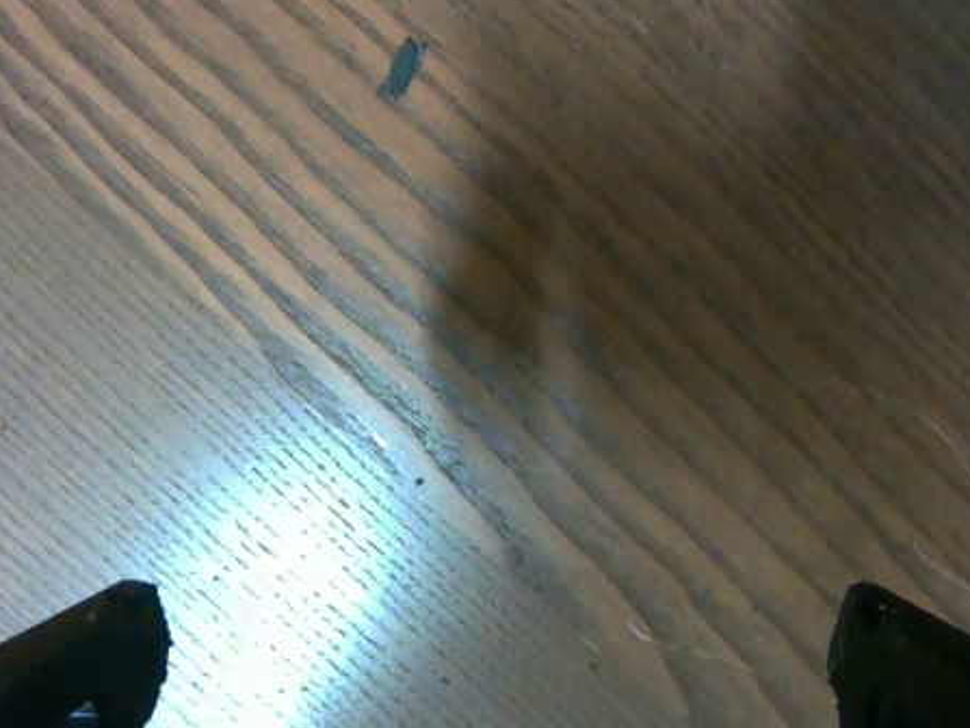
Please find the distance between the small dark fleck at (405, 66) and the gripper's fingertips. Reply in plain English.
Right now, the small dark fleck at (405, 66) is 12.7 centimeters from the gripper tips.
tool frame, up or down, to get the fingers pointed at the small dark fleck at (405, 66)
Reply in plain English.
In the gripper's frame, pointing straight at the small dark fleck at (405, 66) requires the gripper to move up.
